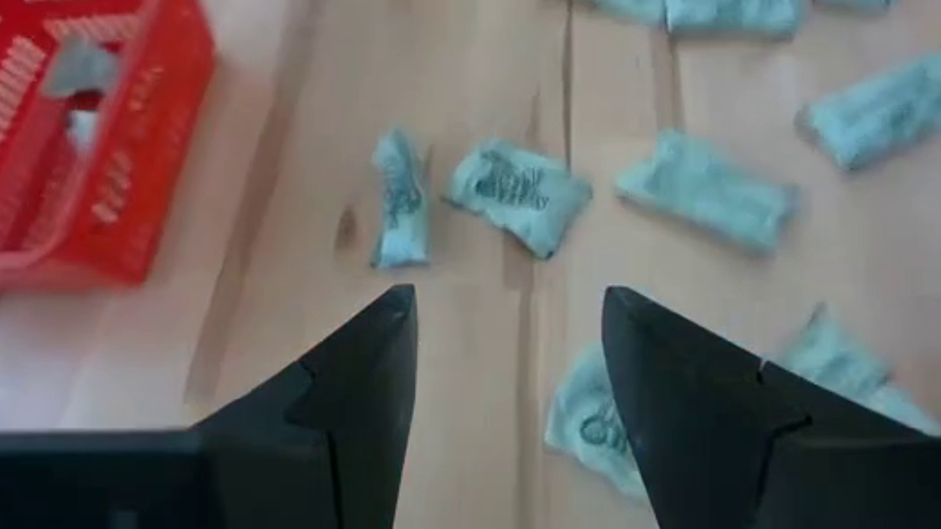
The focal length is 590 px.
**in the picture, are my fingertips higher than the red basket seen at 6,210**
No

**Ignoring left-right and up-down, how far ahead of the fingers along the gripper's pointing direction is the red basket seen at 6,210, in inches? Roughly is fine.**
~5 inches

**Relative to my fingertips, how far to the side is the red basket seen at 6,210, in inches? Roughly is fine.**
Left 8 inches

